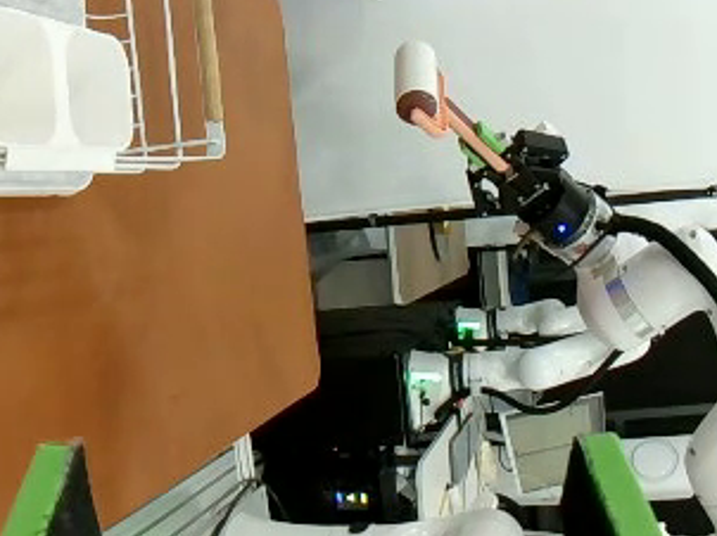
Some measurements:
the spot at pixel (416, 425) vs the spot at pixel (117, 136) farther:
the spot at pixel (416, 425)
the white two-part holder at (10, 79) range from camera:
42 cm
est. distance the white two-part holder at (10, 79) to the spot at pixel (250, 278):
64 cm
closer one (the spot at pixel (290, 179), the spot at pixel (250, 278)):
the spot at pixel (250, 278)
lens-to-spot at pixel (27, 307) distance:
62 cm
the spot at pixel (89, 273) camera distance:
71 cm
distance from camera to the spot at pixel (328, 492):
213 cm
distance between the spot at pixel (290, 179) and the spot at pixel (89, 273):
56 cm
